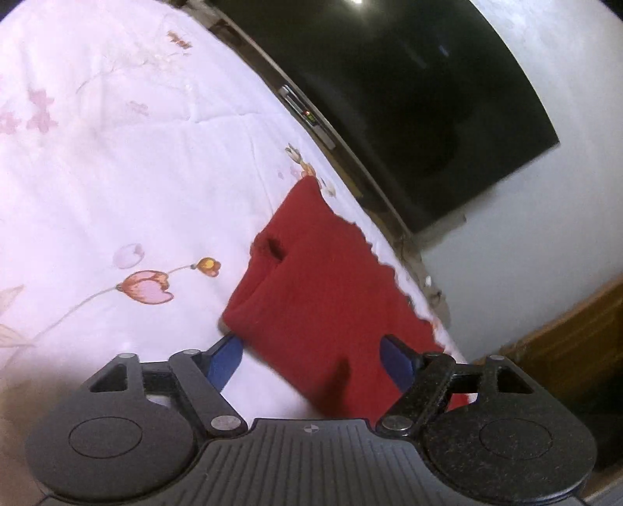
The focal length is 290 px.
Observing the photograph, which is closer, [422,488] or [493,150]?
[422,488]

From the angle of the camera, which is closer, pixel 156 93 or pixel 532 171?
pixel 156 93

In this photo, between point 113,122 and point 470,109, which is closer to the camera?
point 113,122

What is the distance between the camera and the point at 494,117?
69.9 centimetres

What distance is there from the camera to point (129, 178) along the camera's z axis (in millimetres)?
138

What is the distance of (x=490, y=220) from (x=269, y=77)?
1058 mm

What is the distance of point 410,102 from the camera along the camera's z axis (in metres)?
0.75

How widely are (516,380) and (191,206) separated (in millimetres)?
186

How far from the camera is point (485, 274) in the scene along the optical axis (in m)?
1.24

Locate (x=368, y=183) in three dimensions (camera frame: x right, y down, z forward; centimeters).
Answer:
(17.4, -27.7, 90.2)

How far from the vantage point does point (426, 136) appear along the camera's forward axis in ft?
2.59

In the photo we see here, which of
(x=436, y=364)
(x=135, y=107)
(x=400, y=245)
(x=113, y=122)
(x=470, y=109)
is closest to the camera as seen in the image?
(x=436, y=364)

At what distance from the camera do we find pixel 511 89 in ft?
2.08

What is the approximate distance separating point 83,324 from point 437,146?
3.087 feet

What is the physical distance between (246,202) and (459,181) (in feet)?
2.73

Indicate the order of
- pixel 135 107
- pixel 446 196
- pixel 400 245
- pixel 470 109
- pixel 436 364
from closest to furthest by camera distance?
pixel 436 364 < pixel 135 107 < pixel 470 109 < pixel 446 196 < pixel 400 245

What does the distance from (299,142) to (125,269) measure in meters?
0.35

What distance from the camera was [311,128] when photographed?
0.85m

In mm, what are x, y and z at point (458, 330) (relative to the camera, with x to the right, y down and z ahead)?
(763, 319, 1404)

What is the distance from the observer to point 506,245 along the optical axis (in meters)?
1.15

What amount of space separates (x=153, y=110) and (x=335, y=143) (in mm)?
762

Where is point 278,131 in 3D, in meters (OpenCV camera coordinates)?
(-0.046, -0.181, 0.355)

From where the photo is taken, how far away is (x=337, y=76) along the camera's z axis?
75.2cm
